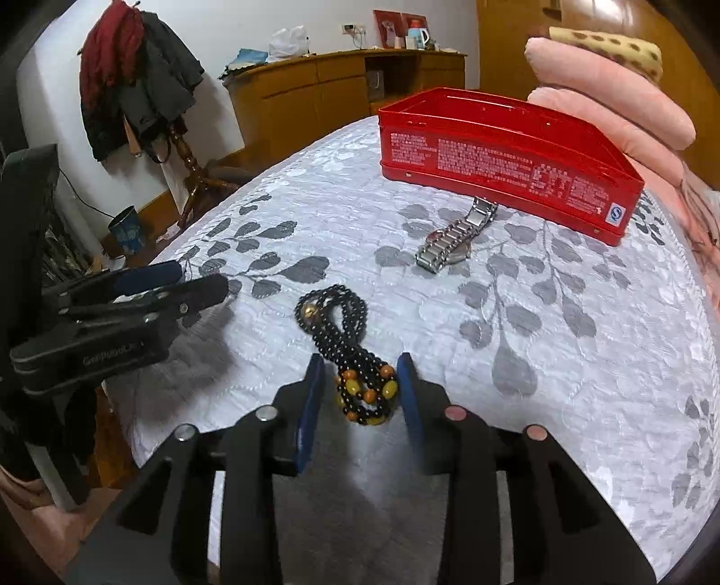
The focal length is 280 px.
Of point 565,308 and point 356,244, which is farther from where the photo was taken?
point 356,244

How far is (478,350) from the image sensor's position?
0.127 metres

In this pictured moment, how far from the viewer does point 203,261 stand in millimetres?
197

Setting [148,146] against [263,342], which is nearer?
[263,342]

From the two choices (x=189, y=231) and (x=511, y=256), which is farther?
(x=189, y=231)

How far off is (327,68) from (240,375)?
1.785m

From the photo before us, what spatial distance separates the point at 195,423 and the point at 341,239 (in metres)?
0.152

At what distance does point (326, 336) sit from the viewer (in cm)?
13.5

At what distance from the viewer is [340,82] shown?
1.344m

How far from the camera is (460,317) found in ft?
0.464

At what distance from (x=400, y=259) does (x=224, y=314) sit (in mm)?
117

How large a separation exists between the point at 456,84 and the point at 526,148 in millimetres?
2756

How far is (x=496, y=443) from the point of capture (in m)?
0.067

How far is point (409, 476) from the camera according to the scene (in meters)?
0.093

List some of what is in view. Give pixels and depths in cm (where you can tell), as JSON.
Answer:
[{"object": "bedspread", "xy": [563, 360], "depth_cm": 11.5}, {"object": "bead bracelet", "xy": [349, 355]}, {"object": "red tin", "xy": [508, 158], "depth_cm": 17.6}]

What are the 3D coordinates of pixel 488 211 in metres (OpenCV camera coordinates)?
(0.095, -0.062, 0.184)

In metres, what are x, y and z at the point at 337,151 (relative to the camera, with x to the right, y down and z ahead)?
(-0.029, -0.181, 0.314)

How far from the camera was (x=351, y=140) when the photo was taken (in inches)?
13.33
